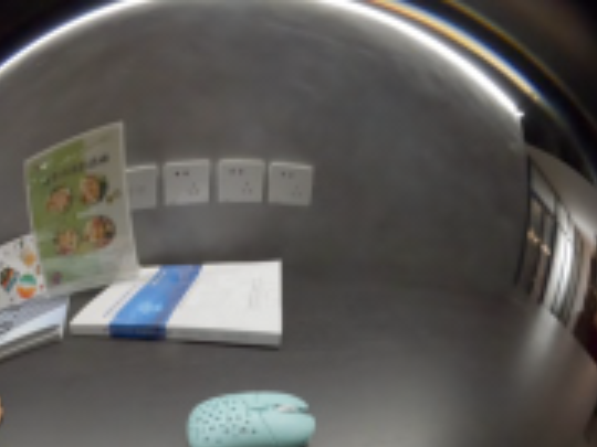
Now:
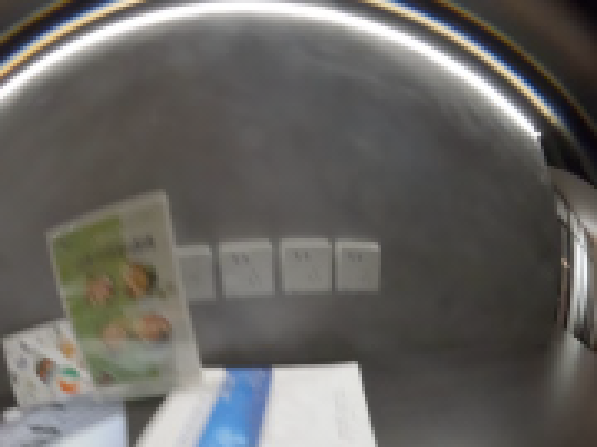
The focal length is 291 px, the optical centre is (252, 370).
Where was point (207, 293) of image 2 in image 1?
[150, 202]
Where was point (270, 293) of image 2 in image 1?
[205, 201]
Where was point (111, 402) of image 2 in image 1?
[58, 296]
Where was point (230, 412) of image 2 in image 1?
[155, 291]
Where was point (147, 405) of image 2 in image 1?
[88, 294]
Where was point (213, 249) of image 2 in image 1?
[159, 167]
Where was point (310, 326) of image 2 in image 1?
[242, 233]
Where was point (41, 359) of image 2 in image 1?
[5, 269]
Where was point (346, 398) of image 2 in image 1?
[263, 285]
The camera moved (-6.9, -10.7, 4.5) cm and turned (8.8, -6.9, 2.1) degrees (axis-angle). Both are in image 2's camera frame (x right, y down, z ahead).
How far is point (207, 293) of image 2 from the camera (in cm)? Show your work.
In image 1: (150, 202)
Lens distortion: too large to triangulate
Depth ≈ 48.7 cm
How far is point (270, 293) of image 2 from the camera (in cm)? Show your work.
In image 1: (205, 201)
Lens distortion: too large to triangulate
Depth ≈ 49.7 cm
